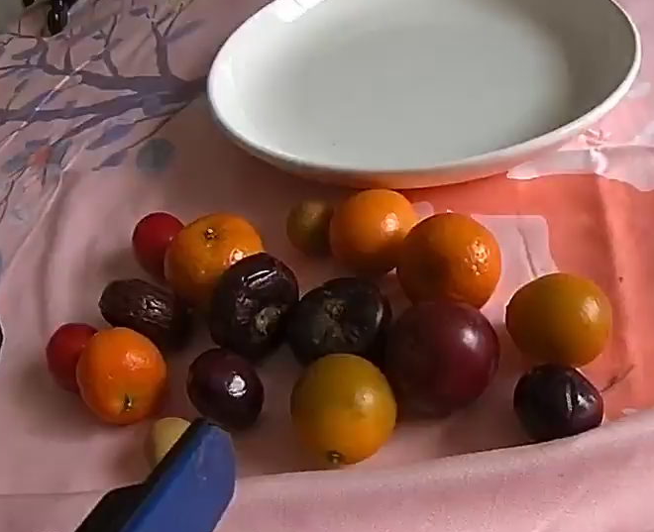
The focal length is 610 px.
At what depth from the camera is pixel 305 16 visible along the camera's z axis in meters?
0.41

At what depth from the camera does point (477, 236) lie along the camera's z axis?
22.6 cm

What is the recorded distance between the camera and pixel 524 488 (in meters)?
0.18

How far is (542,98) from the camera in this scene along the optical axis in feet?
1.05

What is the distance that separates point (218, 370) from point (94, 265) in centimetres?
13.4

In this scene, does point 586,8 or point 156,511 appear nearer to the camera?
point 156,511

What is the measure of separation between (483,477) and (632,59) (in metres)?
0.24

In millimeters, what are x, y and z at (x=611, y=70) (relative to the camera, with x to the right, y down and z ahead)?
(154, -110, 300)

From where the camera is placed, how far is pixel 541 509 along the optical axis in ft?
0.58

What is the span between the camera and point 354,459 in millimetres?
197

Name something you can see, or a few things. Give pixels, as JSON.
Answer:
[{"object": "white plate", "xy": [599, 77]}]

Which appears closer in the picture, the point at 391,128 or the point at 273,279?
the point at 273,279

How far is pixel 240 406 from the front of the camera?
22.1 cm

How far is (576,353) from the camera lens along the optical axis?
198 millimetres

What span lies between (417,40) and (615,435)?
0.30m

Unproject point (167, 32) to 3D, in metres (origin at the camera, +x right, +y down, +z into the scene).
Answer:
(-0.150, -0.201, 0.504)

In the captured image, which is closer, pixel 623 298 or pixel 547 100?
pixel 623 298

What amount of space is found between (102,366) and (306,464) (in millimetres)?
87
